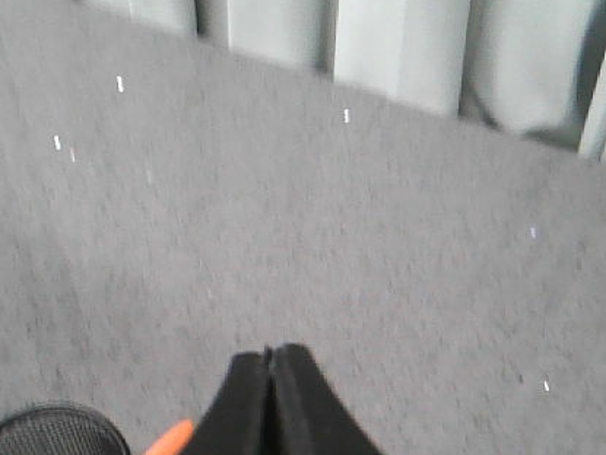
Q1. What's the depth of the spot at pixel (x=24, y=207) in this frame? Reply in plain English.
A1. Maybe 58.2 centimeters.

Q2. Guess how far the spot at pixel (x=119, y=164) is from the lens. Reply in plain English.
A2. Looks like 62.3 centimeters.

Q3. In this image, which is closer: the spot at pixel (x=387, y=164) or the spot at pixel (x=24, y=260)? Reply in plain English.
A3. The spot at pixel (x=24, y=260) is nearer the lens.

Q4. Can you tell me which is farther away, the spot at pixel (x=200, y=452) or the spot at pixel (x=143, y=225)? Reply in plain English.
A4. That's the spot at pixel (x=143, y=225).

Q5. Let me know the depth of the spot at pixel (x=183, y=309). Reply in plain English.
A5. Roughly 52.9 centimeters.

